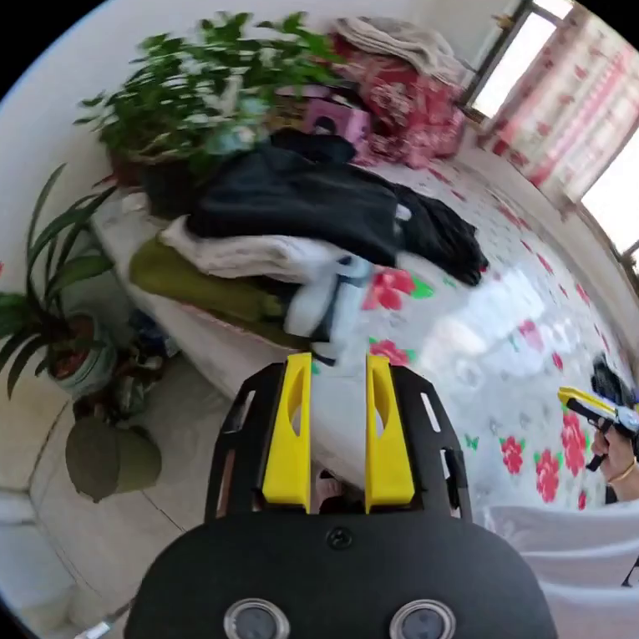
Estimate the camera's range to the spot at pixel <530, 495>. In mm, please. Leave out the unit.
275
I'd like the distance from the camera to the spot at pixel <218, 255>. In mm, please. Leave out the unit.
262
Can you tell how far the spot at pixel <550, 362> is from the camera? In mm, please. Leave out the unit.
505
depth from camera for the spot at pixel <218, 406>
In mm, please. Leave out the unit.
989
